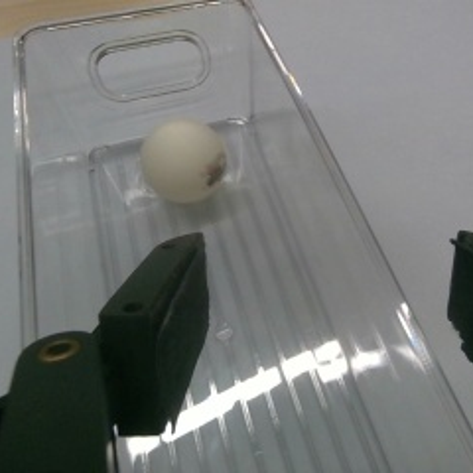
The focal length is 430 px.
For the white ball near [184, 160], the width is 0.041 m.
The camera's distance to the bin near [343, 219] comes out to 0.220 m.
